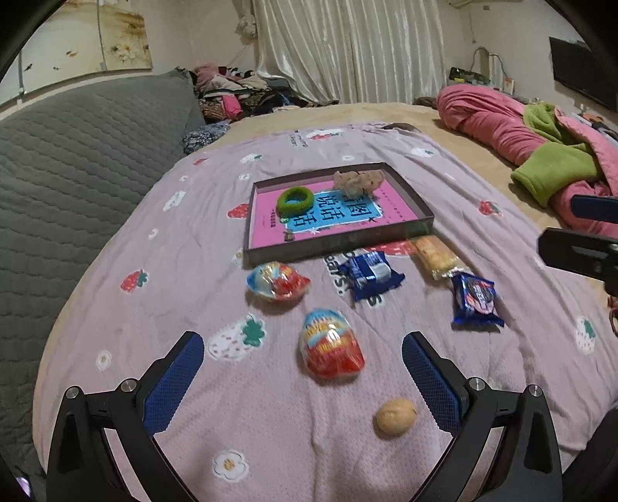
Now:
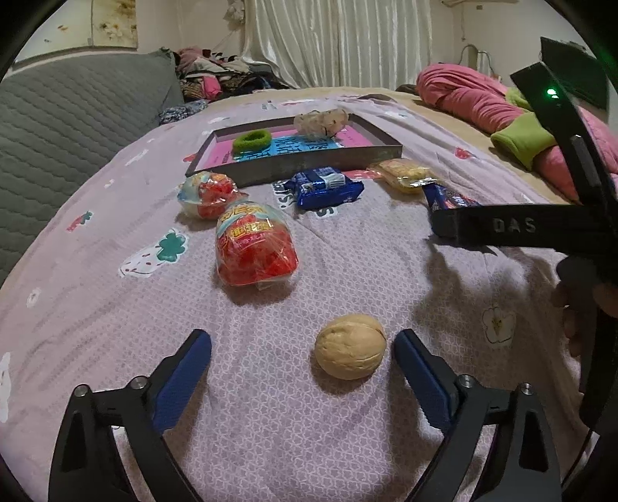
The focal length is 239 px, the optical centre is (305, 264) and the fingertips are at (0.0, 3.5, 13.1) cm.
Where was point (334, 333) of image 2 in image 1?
[389, 413]
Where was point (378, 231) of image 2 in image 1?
[415, 322]
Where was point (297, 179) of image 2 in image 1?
[350, 267]
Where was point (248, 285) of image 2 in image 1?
[331, 377]
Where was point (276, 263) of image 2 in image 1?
[350, 364]
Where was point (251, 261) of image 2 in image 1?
[334, 365]
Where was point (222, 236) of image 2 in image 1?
[313, 349]
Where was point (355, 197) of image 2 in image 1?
[397, 284]
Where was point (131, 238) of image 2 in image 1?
[205, 316]
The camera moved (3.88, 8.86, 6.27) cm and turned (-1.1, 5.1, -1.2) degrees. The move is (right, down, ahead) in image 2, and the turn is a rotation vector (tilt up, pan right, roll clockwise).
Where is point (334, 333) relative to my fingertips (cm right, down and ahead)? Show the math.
Match in image 1: (389, 413)
Lens distortion: too large to triangulate
Estimated depth ≈ 10.3 cm
Right of the camera = (x − centre x) × depth ÷ focal length = (334 − 305) × 10.3 ÷ 239 = 1.2 cm
Down from the camera = (y − centre y) × depth ÷ focal length = (333 − 264) × 10.3 ÷ 239 = 3.0 cm
From the fingertips = (right, down, depth) − fingertips = (1.2, 3.0, 10.3) − (0.0, 3.5, 13.1) = (1.2, -0.5, -2.8) cm
Between the fingers? maybe
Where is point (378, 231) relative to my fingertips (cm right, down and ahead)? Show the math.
Match in image 1: (415, 322)
Lens distortion: too large to triangulate
Estimated depth ≈ 18.8 cm
Right of the camera ≈ 6.0 cm
Down from the camera ≈ -2.7 cm
From the fingertips = (right, down, depth) − fingertips = (6.0, -2.7, 18.8) − (0.0, 3.5, 13.1) = (6.0, -6.2, 5.7) cm
Between the fingers? no
